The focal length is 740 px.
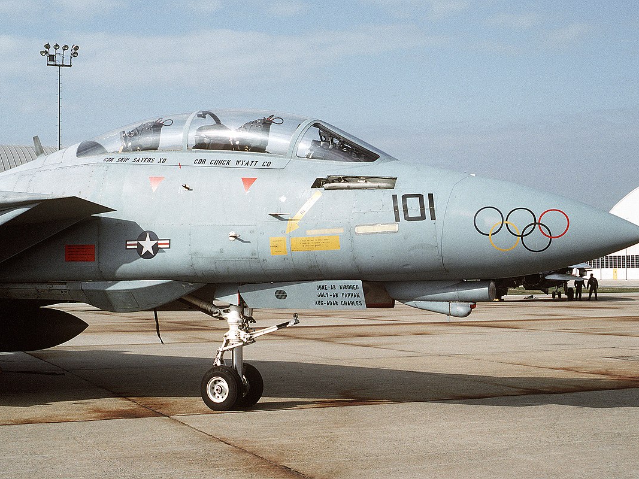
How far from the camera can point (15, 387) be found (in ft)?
30.4

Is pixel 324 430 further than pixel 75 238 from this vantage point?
No

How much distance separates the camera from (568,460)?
5.12 metres

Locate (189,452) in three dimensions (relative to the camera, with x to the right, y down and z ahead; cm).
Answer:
(-96, 157, 547)

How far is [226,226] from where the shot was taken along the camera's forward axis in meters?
6.93

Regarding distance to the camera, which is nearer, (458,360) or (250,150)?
(250,150)

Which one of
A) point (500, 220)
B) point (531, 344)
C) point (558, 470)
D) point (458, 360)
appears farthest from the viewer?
point (531, 344)

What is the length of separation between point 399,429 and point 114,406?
310 cm

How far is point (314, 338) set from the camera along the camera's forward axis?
55.4 feet

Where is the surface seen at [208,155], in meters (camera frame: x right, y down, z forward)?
(-1.09, -0.83, 7.29)

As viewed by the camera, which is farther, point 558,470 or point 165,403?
point 165,403

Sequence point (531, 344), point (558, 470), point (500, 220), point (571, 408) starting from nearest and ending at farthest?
1. point (558, 470)
2. point (500, 220)
3. point (571, 408)
4. point (531, 344)

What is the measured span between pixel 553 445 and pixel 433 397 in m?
2.54

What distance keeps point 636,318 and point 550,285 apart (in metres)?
12.6

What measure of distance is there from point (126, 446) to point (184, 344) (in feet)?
33.0

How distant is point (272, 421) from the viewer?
6.68 meters

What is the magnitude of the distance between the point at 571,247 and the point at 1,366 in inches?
358

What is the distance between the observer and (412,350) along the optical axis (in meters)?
13.6

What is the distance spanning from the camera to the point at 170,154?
7.41 metres

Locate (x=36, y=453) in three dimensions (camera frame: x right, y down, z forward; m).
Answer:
(-2.10, 1.59, 5.52)

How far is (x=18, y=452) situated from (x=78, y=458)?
547 millimetres

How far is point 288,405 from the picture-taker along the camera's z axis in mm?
7594

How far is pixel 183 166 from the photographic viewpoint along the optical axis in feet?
23.9
